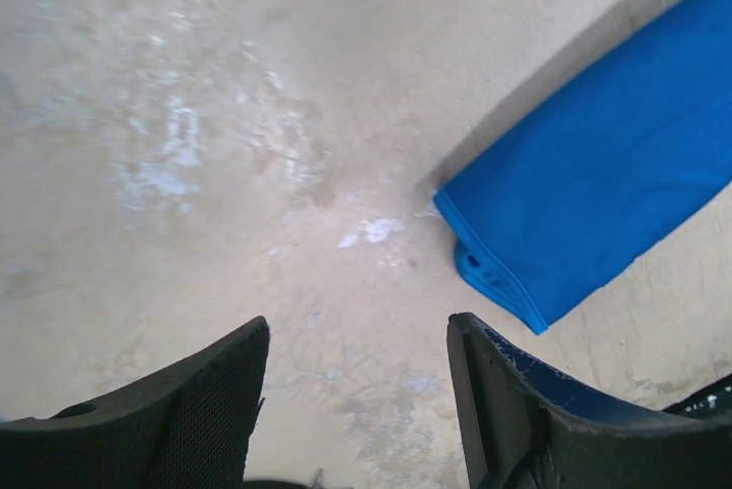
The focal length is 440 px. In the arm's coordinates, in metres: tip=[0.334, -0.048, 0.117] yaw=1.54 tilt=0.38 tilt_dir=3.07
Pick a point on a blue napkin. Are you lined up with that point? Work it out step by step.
Blue napkin: pixel (609, 165)
Where the gripper would land: (370, 209)
Error right in the picture ≈ 0.115 m
Error up in the picture ≈ 0.032 m
Picture right, in the arm's axes = (cos(yaw), sin(yaw)) = (cos(1.54), sin(1.54)) = (0.031, 1.000)
Picture up, in the arm's axes = (-sin(yaw), cos(yaw)) = (-1.000, 0.031)
Move = error right × picture right + error up × picture up = 0.115 × (0.031, 1.000) + 0.032 × (-1.000, 0.031) = (-0.028, 0.116) m
New position = tip + move = (0.334, -0.048) + (-0.028, 0.116) = (0.306, 0.068) m
Length of the move = √((-0.028)² + 0.116²) = 0.119 m
Lined up (within 0.02 m)? 0.119 ≥ 0.02, so no
